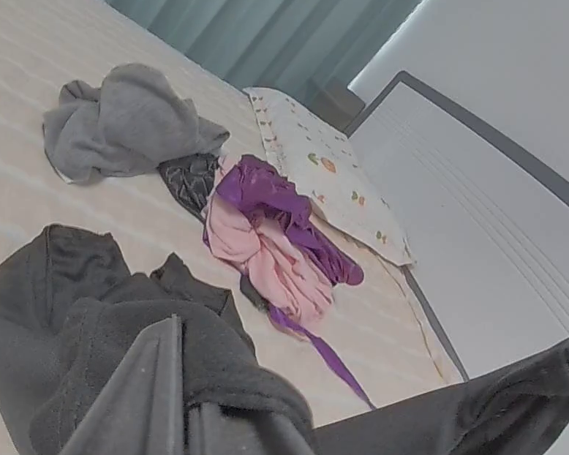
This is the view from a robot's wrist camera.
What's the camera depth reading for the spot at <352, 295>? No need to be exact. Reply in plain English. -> The camera is separated from the spot at <352, 295> by 75 cm.
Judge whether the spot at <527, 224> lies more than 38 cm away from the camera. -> yes
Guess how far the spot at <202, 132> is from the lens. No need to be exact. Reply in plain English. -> In camera coordinates, the spot at <202, 132> has a depth of 58 cm.
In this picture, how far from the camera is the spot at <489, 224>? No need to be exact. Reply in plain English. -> Along the camera's viewing axis, the spot at <489, 224> is 93 cm out.
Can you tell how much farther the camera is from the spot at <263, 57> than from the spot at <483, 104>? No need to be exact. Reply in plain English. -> The camera's distance to the spot at <263, 57> is greater than its distance to the spot at <483, 104> by 49 cm.
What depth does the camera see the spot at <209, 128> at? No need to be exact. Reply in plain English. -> In camera coordinates, the spot at <209, 128> has a depth of 59 cm.
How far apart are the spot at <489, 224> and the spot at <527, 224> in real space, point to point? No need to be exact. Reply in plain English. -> The actual distance between the spot at <489, 224> and the spot at <527, 224> is close to 10 cm.
